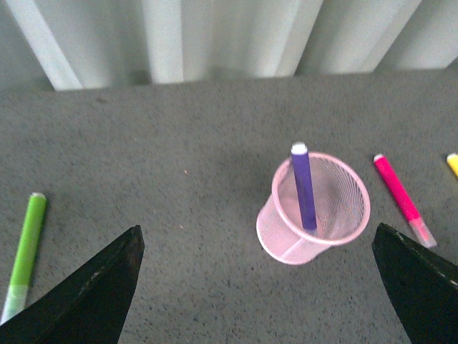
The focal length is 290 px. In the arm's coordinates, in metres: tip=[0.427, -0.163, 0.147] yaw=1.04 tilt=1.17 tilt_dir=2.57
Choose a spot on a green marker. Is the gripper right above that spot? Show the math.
Green marker: pixel (23, 268)
Spot straight below the gripper: (211, 333)
Error right in the picture ~ -0.192 m
Error up in the picture ~ 0.050 m
Picture right, in the arm's axes = (cos(yaw), sin(yaw)) = (cos(1.04), sin(1.04)) = (0.506, 0.862)
Picture up, in the arm's axes = (-sin(yaw), cos(yaw)) = (-0.862, 0.506)
Move = error right * picture right + error up * picture up = -0.192 * (0.506, 0.862) + 0.050 * (-0.862, 0.506) = (-0.140, -0.140) m
Goal = tip + move = (0.427, -0.163) + (-0.140, -0.140) = (0.287, -0.303) m
Length of the move = sqrt((-0.140)**2 + (-0.140)**2) = 0.198 m
Lined up (within 0.02 m)? 0.198 >= 0.02, so no
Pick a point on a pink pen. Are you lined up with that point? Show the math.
Pink pen: pixel (387, 172)
Spot straight below the gripper: (211, 333)
Error right in the picture ~ 0.236 m
Error up in the picture ~ 0.202 m
Picture right, in the arm's axes = (cos(yaw), sin(yaw)) = (cos(1.04), sin(1.04)) = (0.506, 0.862)
Picture up, in the arm's axes = (-sin(yaw), cos(yaw)) = (-0.862, 0.506)
Move = error right * picture right + error up * picture up = 0.236 * (0.506, 0.862) + 0.202 * (-0.862, 0.506) = (-0.055, 0.306) m
Goal = tip + move = (0.427, -0.163) + (-0.055, 0.306) = (0.372, 0.143) m
Length of the move = sqrt((-0.055)**2 + 0.306**2) = 0.311 m
Lined up (within 0.02 m)? 0.311 >= 0.02, so no
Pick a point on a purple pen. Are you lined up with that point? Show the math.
Purple pen: pixel (299, 152)
Spot straight below the gripper: (211, 333)
Error right in the picture ~ 0.064 m
Error up in the picture ~ 0.127 m
Picture right, in the arm's axes = (cos(yaw), sin(yaw)) = (cos(1.04), sin(1.04)) = (0.506, 0.862)
Picture up, in the arm's axes = (-sin(yaw), cos(yaw)) = (-0.862, 0.506)
Move = error right * picture right + error up * picture up = 0.064 * (0.506, 0.862) + 0.127 * (-0.862, 0.506) = (-0.077, 0.119) m
Goal = tip + move = (0.427, -0.163) + (-0.077, 0.119) = (0.350, -0.044) m
Length of the move = sqrt((-0.077)**2 + 0.119**2) = 0.142 m
Lined up (within 0.02 m)? 0.142 >= 0.02, so no
